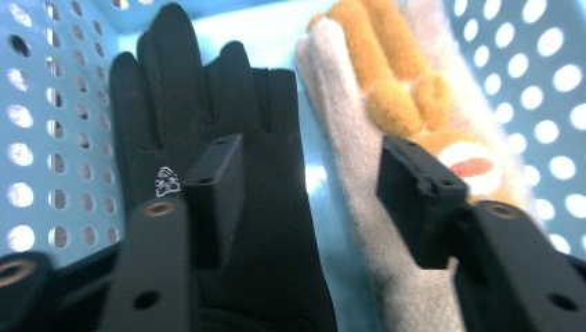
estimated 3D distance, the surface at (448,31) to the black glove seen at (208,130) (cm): 12.8
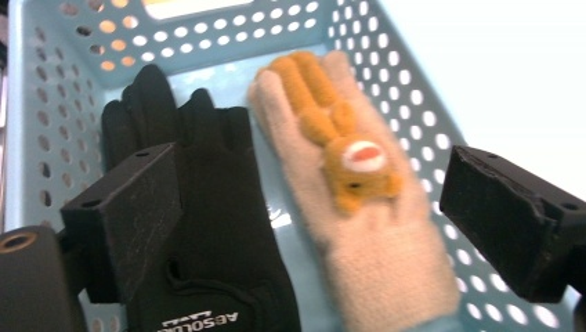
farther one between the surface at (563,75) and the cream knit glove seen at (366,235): surface at (563,75)
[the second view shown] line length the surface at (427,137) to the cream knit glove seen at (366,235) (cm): 6.7
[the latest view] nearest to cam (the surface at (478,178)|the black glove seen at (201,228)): surface at (478,178)
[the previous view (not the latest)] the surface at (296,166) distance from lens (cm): 13.7
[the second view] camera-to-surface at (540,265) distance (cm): 6.5
